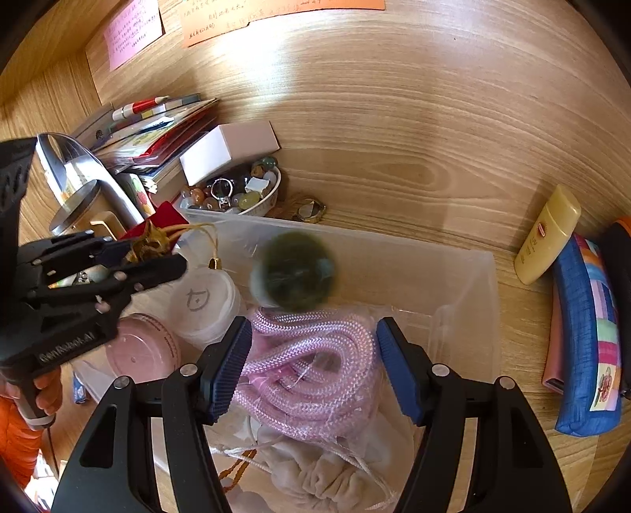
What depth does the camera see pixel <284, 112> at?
0.206 meters
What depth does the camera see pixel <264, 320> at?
0.141 meters
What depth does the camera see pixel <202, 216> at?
0.177 meters
